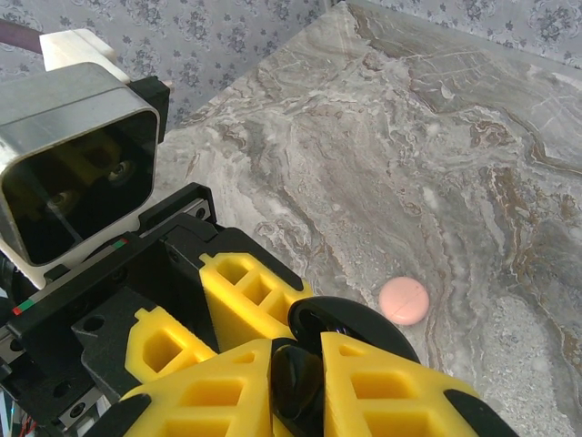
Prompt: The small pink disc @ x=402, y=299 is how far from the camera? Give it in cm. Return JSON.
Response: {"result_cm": 35.7}

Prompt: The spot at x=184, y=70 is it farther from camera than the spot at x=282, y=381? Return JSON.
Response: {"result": true}

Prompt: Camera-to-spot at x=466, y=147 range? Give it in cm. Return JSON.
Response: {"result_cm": 45.0}

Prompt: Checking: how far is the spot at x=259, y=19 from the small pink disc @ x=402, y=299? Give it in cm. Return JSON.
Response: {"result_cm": 60.9}

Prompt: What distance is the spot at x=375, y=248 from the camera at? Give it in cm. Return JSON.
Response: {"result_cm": 41.6}

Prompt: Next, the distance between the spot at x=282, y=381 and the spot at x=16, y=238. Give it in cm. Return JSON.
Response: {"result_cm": 8.1}

